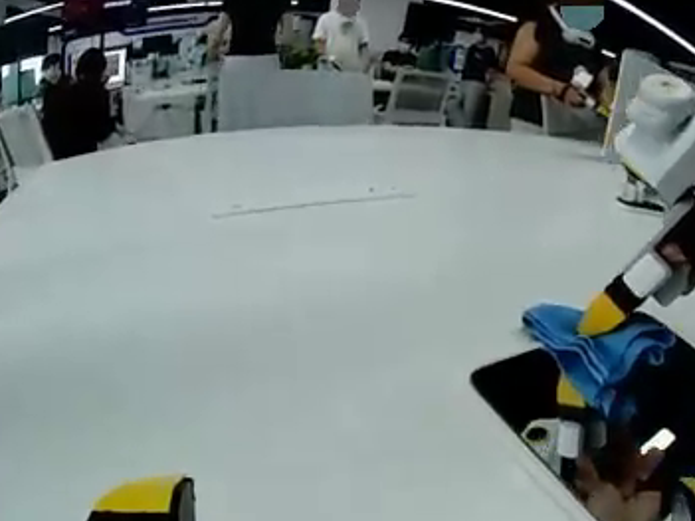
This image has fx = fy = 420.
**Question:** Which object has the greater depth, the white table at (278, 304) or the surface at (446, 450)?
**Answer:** the white table at (278, 304)

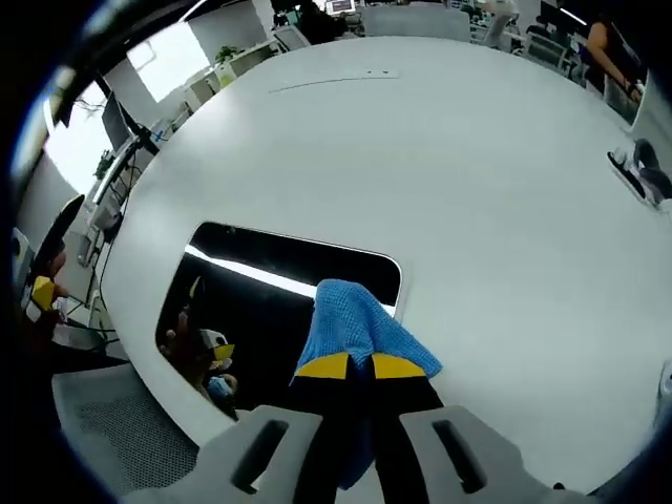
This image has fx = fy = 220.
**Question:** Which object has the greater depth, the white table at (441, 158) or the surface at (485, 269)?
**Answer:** the white table at (441, 158)

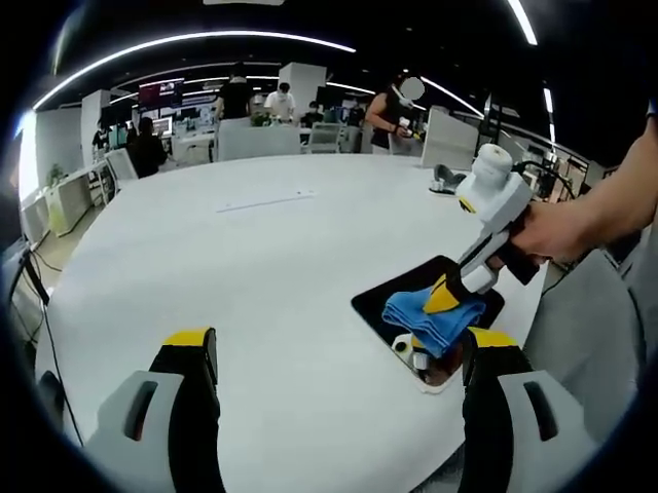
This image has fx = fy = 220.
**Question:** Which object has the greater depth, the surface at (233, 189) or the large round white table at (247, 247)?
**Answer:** the surface at (233, 189)

